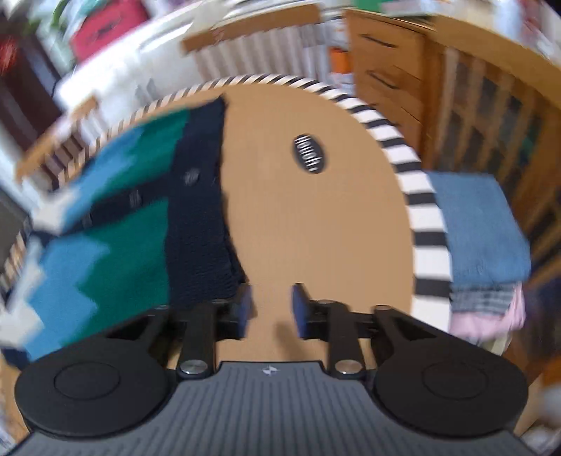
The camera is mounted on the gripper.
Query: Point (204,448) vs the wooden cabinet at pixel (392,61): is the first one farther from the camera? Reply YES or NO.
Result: NO
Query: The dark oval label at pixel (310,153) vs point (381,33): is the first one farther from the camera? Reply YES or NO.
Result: NO
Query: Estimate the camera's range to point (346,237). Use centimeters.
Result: 20.6 centimeters
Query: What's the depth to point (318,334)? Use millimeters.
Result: 92 millimeters
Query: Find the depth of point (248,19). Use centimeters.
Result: 55.6 centimeters
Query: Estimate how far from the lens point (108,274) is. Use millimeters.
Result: 259 millimeters
